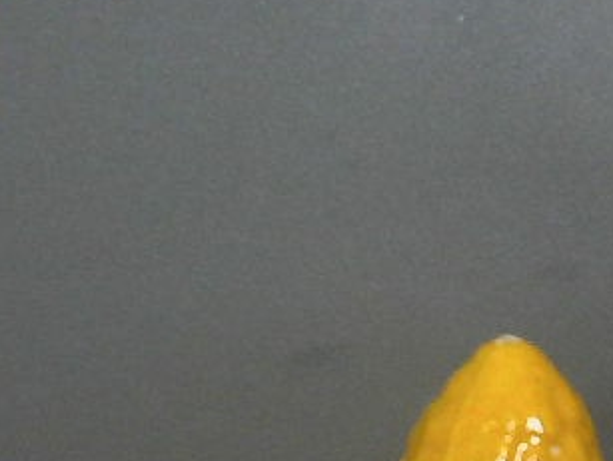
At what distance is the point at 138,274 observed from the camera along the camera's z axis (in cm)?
17.7

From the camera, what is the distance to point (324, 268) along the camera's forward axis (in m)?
0.174

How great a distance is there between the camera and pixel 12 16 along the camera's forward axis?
7.14 inches

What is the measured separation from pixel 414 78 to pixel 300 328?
2.04 inches

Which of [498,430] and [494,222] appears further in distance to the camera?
[494,222]

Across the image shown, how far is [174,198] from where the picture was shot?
177 millimetres

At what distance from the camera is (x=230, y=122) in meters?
0.177

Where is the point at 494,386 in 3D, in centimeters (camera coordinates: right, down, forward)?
(2.9, 2.4, 14.3)

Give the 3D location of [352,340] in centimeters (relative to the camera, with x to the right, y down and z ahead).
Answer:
(0.9, 2.0, 17.3)

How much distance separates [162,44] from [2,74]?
31mm

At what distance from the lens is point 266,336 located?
0.574 ft

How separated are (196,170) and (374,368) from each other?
50 mm

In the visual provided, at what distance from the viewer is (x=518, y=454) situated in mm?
135

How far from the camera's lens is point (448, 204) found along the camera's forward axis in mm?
172

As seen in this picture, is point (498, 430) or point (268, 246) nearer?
point (498, 430)

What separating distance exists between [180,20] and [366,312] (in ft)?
0.216

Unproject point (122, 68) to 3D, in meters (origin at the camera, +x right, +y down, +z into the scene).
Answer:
(-0.035, -0.031, 0.179)

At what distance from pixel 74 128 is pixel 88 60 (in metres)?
0.013

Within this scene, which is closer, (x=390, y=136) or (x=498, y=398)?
(x=498, y=398)

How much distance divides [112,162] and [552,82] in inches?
3.33

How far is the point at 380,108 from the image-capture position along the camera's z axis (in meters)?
0.174
